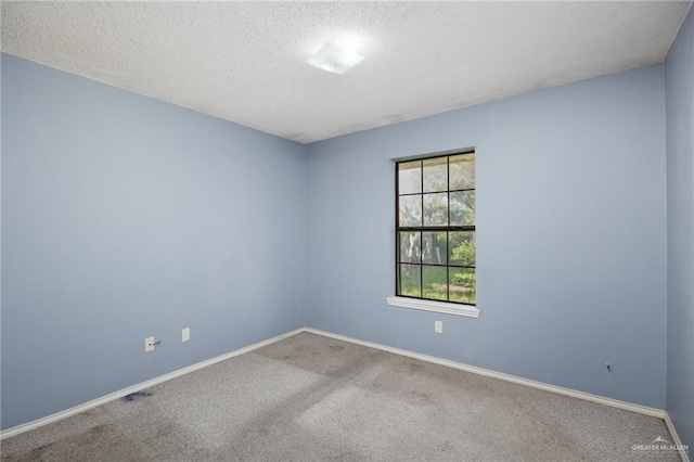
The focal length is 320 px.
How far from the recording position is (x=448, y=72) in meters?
2.45

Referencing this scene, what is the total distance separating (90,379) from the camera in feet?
8.04

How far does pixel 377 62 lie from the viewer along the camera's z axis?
230 centimetres

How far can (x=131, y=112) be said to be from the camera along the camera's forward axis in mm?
2719

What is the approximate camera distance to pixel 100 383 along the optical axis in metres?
2.50

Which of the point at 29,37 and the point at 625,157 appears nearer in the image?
the point at 29,37

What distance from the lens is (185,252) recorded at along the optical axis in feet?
10.2

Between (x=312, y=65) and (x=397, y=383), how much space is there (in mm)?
2672

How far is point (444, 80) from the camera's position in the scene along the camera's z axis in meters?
2.59

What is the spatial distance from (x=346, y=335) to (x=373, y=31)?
322 centimetres

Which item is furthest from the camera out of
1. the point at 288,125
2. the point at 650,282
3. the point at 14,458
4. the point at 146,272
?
the point at 288,125

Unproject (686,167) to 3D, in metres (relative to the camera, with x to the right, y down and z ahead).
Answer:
(1.97, -0.37, 1.86)

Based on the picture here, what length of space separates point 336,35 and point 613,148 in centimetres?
222

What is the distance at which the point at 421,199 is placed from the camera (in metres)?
3.59

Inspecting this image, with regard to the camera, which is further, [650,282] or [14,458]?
[650,282]

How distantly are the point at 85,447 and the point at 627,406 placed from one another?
3.70 meters

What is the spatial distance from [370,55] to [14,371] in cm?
318

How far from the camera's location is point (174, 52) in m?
2.16

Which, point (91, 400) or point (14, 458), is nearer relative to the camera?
point (14, 458)

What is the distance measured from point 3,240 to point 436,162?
361cm

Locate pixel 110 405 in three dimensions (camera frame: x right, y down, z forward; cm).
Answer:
(-182, 134, 246)

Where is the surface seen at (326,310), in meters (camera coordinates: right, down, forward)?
(-0.26, 1.03, 4.15)

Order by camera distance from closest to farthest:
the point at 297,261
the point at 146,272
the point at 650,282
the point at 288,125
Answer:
the point at 650,282
the point at 146,272
the point at 288,125
the point at 297,261
